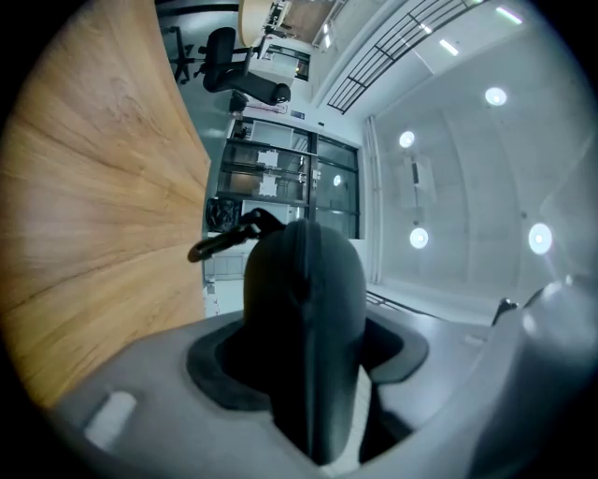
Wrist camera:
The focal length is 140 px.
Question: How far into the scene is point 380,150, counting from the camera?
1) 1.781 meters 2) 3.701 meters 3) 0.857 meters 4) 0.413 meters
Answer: 2

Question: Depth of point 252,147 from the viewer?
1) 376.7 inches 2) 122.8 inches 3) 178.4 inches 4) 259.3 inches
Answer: 2

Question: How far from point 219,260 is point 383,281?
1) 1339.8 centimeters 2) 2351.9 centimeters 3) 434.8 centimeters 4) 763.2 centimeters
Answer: 3

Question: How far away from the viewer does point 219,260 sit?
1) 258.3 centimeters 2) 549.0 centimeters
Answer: 1

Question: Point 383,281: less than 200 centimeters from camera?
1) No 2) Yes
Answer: 1

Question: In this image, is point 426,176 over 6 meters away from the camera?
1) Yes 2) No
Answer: 2

